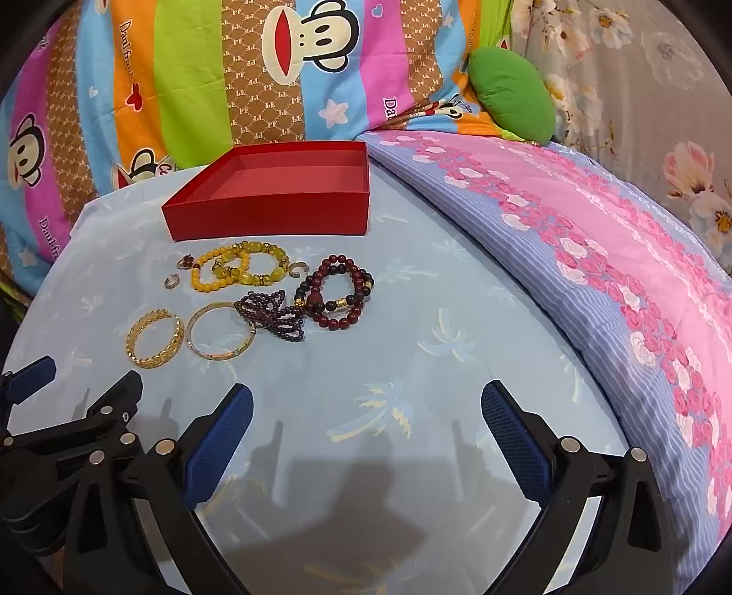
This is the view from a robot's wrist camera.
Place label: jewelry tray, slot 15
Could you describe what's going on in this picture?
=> Black gripper fingers with blue pads reach over a pale blue sheet printed with palm trees. Beaded bracelets, bangles and a few small rings or earrings lie in front of an empty red tray. Behind and beside them are a colorful striped cloth with cartoon monkey faces, a green cushion and pink floral bedding.
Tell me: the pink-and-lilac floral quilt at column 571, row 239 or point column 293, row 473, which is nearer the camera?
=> point column 293, row 473
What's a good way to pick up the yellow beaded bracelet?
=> Pinch a few beads gently and lift without stretching it.
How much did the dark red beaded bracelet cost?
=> I can't tell its price from a photo.
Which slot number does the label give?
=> Slot 15.
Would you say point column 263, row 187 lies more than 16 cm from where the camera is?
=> yes
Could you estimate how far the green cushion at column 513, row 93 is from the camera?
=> 56.1 cm
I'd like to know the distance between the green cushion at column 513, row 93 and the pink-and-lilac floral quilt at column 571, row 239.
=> 63.4 cm
